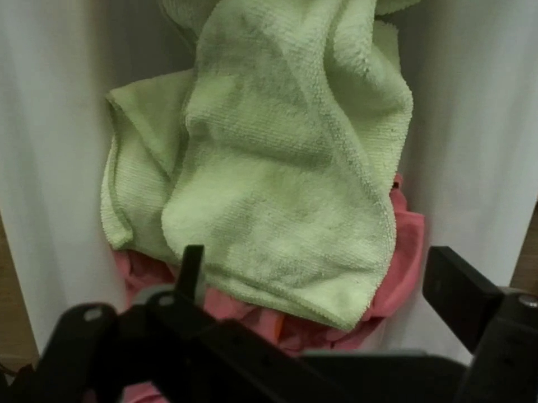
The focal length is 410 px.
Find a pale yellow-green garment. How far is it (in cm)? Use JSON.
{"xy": [282, 140], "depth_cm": 24.4}
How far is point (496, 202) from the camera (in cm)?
19.7
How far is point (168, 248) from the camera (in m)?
0.299
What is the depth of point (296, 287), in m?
0.281
